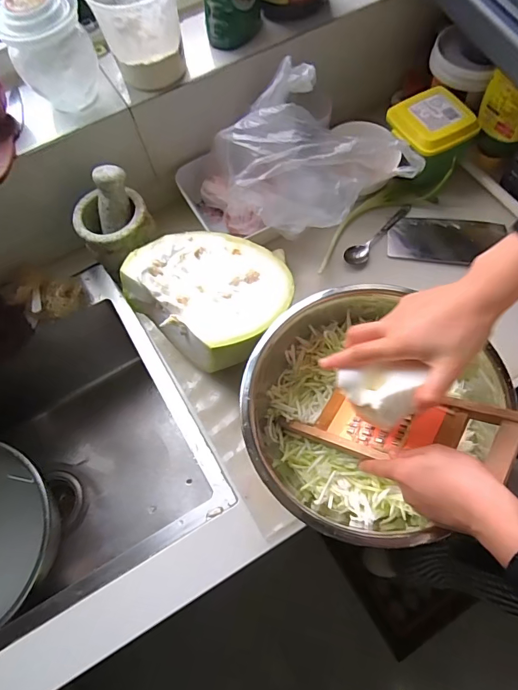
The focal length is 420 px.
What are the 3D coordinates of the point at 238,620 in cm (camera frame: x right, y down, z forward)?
(-6.5, 91.3, 130.7)

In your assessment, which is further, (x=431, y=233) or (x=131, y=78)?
(x=431, y=233)

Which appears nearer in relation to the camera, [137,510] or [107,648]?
[107,648]

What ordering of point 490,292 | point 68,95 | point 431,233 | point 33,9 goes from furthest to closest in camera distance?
1. point 431,233
2. point 68,95
3. point 33,9
4. point 490,292

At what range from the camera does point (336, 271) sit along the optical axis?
666mm

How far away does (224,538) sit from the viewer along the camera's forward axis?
0.507 metres

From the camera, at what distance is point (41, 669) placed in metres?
0.473

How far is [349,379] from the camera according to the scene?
1.328 ft

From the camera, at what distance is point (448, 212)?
0.701m

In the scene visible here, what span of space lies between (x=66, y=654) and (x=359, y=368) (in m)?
0.472

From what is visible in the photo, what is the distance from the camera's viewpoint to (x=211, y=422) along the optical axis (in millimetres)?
573

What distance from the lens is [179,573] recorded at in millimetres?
494

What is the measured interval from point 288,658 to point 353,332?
1.338 metres

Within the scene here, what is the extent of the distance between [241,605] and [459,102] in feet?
4.829

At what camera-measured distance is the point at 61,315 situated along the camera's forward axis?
0.674 m

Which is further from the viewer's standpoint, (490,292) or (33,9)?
(33,9)

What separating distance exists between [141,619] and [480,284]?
50.8 cm

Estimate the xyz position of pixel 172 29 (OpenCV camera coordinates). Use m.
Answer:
(-0.108, -0.405, 0.586)

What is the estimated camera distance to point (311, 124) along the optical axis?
1.821 ft

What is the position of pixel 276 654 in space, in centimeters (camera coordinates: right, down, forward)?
(6.0, 101.0, 126.9)

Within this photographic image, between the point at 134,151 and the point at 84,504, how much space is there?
60.4 cm

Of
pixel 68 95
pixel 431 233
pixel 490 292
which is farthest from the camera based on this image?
pixel 431 233

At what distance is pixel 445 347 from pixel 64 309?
1.832 ft
